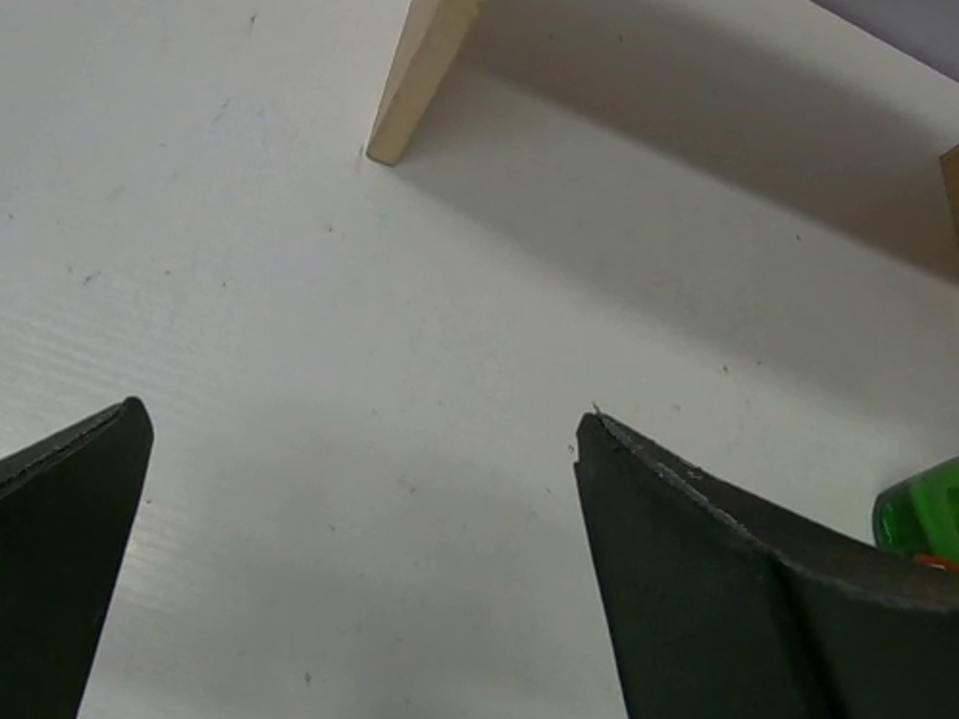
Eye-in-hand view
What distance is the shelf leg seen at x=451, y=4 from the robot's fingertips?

Around 18.5 cm, I'd say.

